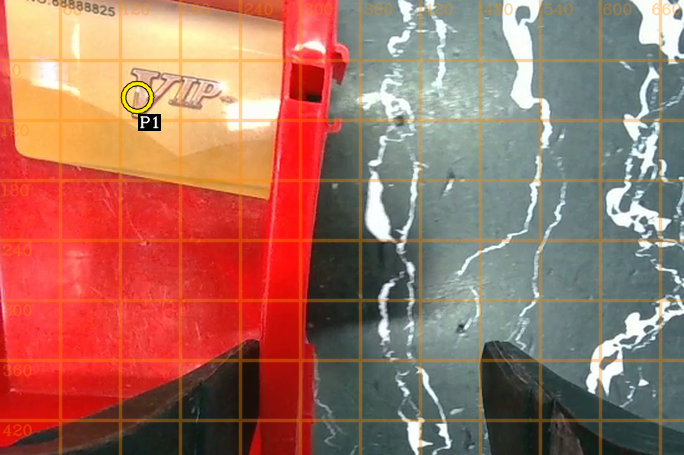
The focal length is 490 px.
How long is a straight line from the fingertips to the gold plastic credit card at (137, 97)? About 4.4in.
